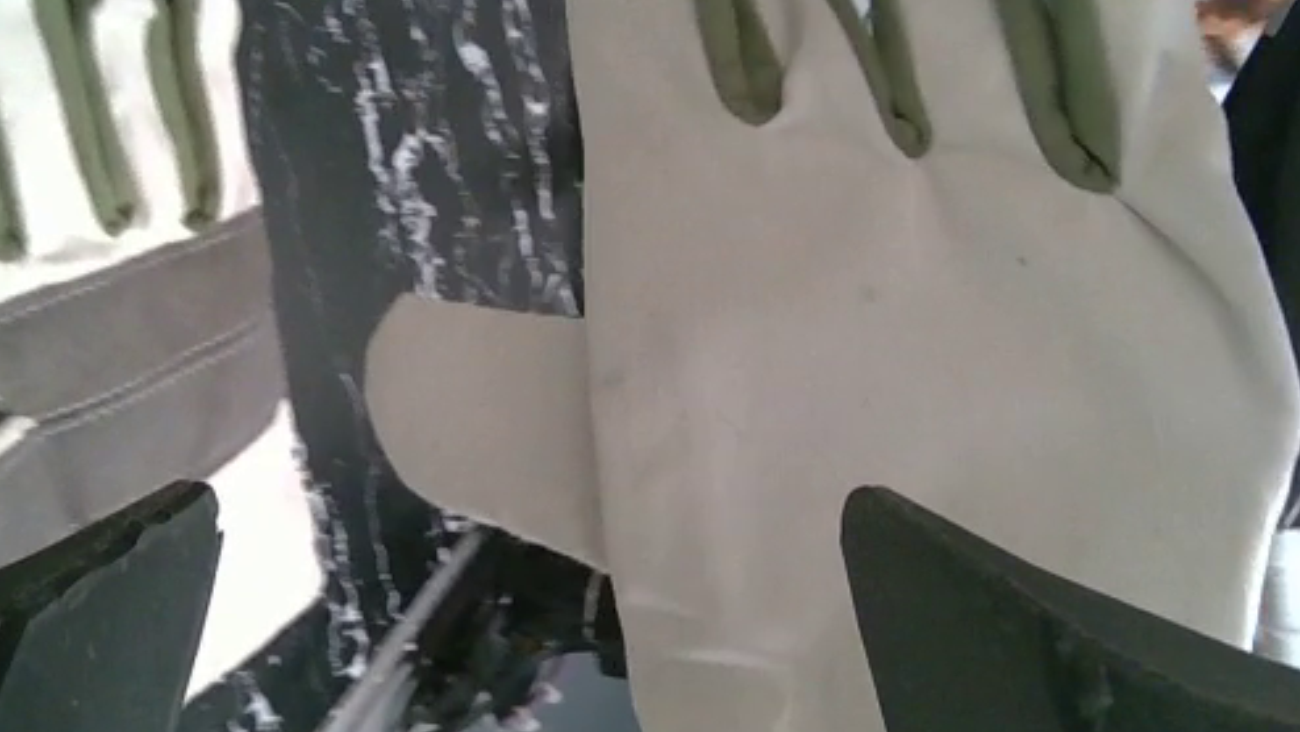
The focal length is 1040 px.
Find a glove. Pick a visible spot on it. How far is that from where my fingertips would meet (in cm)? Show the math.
Where the fingertips would meet: at (527, 504), depth: about 14.9 cm
Glove: at (1017, 327), depth: about 19.1 cm
Forward = object depth - fingertip depth = 19.1 - 14.9 = 4.2 cm
Right of the fingertips: about 9.1 cm
Down from the fingertips: about -2.7 cm
Distance = sqrt(forward^2 + right^2 + down^2) = sqrt(4.2^2 + 9.1^2 + (-2.7)^2) = 10.4 cm
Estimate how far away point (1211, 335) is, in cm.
18.9
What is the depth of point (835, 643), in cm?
17.8
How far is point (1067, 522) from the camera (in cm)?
18.3
